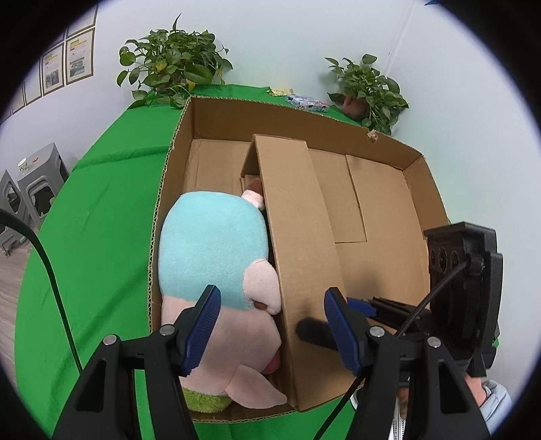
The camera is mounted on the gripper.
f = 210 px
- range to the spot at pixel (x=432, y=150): 649 millimetres
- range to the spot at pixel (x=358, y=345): 68 millimetres
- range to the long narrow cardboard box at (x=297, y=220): 178 millimetres
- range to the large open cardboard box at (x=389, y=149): 336 millimetres
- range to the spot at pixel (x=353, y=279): 264 millimetres
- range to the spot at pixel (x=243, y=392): 112 millimetres
